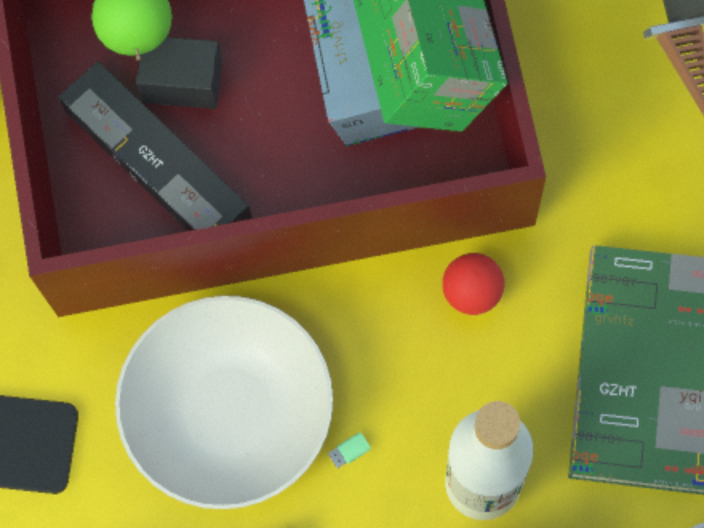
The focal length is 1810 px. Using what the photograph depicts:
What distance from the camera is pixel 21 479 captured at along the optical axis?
143.8cm

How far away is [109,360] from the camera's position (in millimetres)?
1473

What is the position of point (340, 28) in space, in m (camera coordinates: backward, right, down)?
(-1.475, -0.010, -0.192)

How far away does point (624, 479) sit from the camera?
1.412 m

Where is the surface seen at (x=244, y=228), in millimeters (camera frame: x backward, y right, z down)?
(-1376, -82, -27)

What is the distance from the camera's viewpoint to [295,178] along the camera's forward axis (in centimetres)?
151.1

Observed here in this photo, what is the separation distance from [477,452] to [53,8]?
578 millimetres

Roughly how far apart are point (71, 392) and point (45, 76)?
0.278 m

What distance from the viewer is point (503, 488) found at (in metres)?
1.295

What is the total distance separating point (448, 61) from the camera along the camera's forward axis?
1.344 meters

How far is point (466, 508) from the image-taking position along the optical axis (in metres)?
1.395

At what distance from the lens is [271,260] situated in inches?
56.97
